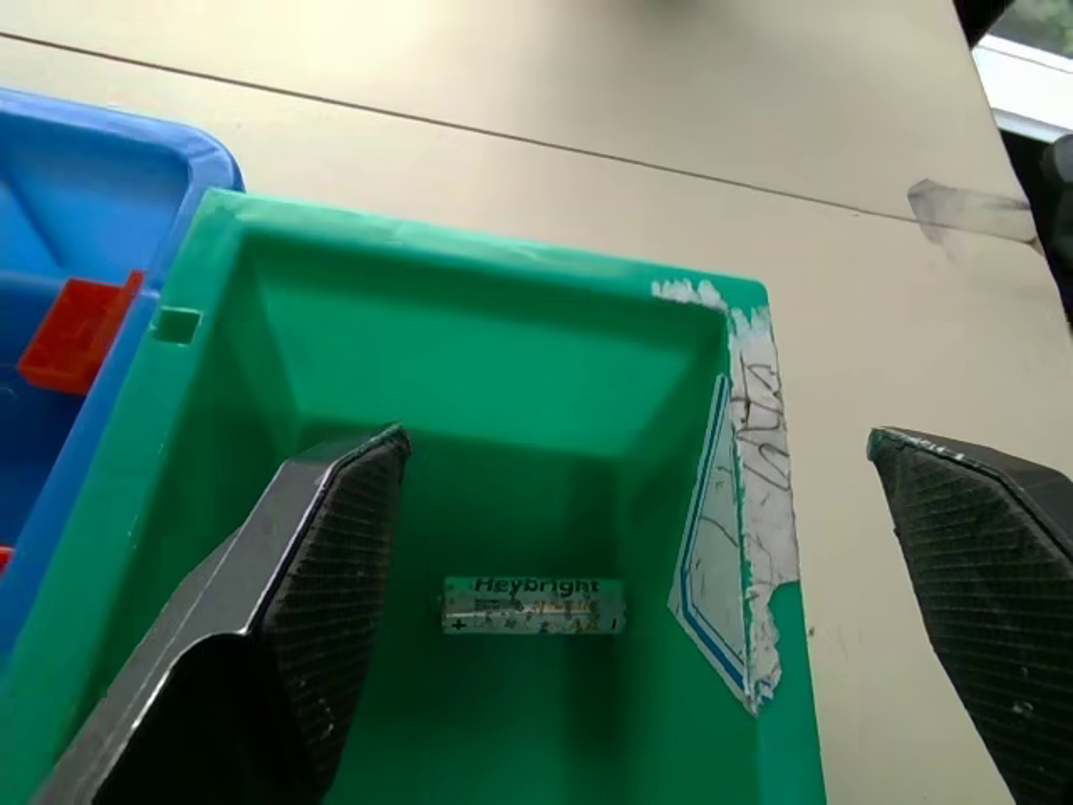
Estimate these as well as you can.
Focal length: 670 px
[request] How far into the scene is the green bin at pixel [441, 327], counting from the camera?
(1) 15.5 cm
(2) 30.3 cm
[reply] (1)
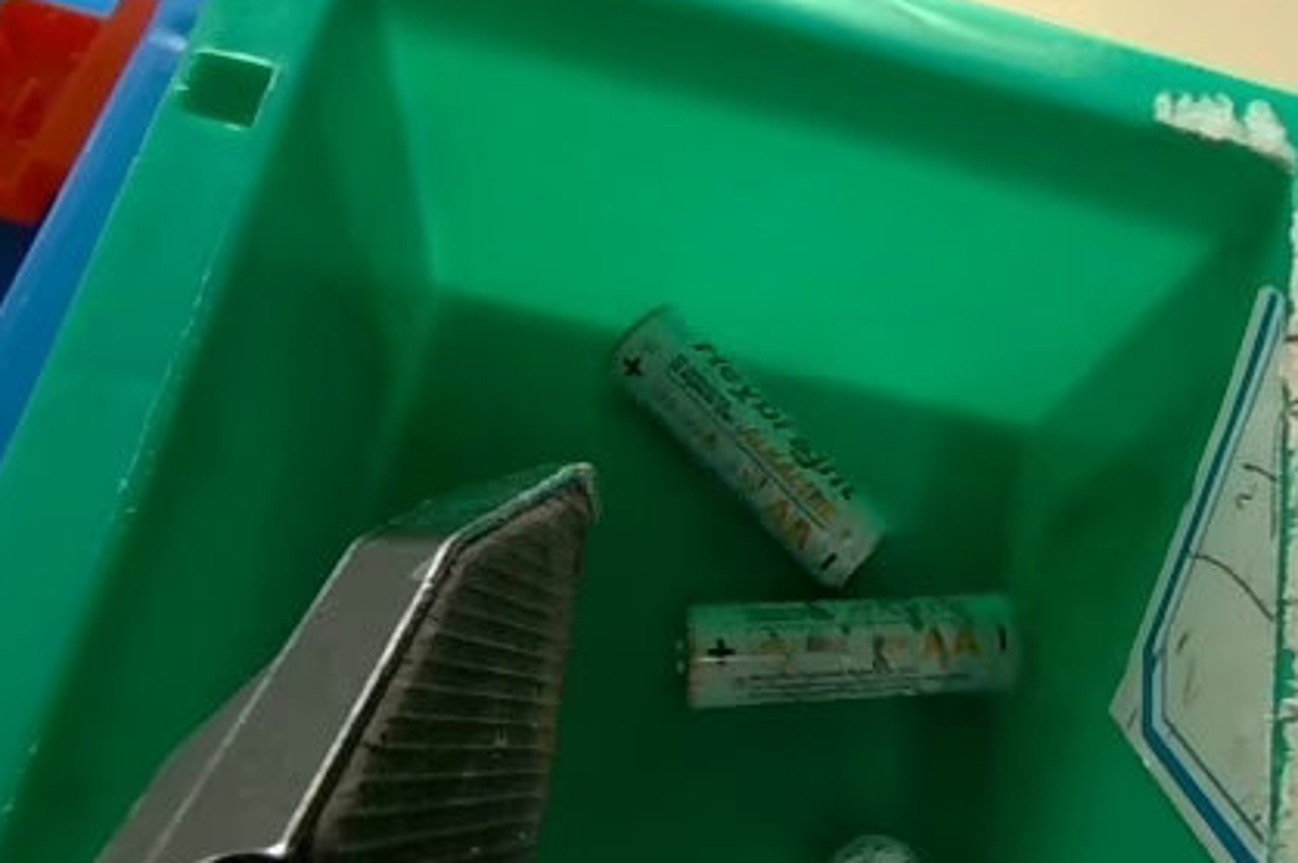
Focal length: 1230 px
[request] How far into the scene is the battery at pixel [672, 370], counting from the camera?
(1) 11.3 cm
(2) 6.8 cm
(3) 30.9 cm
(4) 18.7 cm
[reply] (4)
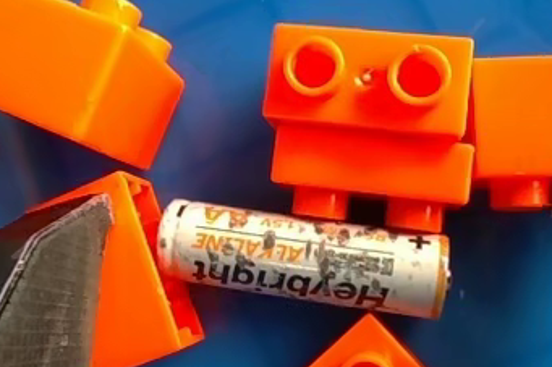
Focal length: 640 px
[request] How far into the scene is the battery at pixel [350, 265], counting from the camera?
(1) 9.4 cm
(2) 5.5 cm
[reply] (1)
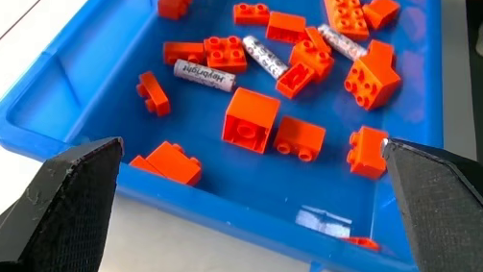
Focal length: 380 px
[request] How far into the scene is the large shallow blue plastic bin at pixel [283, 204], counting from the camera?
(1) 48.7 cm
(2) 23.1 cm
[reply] (2)
